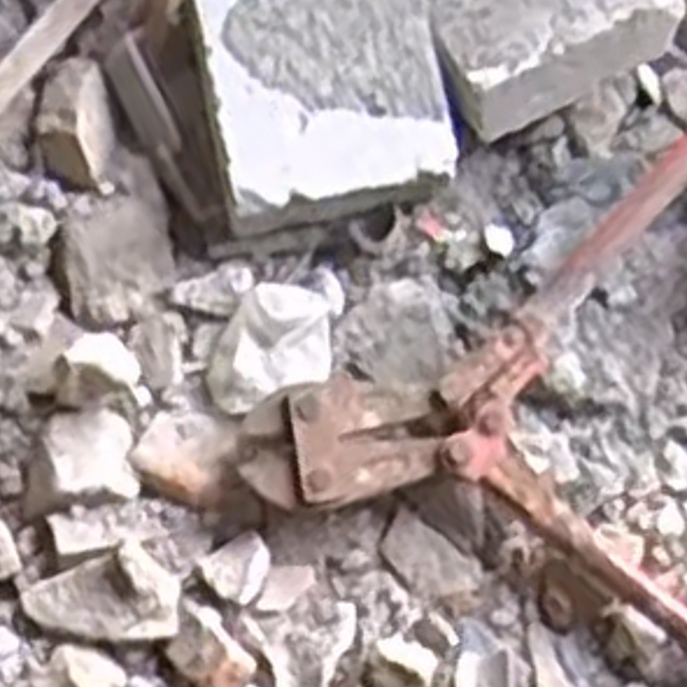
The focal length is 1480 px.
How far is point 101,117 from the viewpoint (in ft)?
4.33

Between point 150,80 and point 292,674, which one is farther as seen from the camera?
point 150,80

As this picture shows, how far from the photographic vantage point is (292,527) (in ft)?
4.01

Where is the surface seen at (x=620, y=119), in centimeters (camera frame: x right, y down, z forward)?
(24.1, -19.4, 134.3)

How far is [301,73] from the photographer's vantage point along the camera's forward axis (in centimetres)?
127.9

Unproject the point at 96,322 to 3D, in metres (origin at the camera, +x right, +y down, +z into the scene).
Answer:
(-0.214, -0.018, 1.280)

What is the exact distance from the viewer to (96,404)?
49.31 inches

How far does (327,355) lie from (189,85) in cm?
28.8

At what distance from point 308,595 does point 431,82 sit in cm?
44.8

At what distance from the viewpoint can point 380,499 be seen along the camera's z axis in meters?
1.22

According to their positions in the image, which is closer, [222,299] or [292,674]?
[292,674]

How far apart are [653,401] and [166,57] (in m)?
0.53

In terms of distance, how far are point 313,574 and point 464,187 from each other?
36.8 centimetres

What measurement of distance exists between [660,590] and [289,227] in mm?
447

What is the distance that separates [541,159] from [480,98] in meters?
0.09

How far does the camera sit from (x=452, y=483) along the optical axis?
1.23m

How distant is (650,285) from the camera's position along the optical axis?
1.29m

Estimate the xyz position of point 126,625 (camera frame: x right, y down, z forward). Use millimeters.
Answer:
(-174, 226, 1171)

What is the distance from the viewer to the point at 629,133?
1.34 meters

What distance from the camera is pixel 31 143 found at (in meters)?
1.30
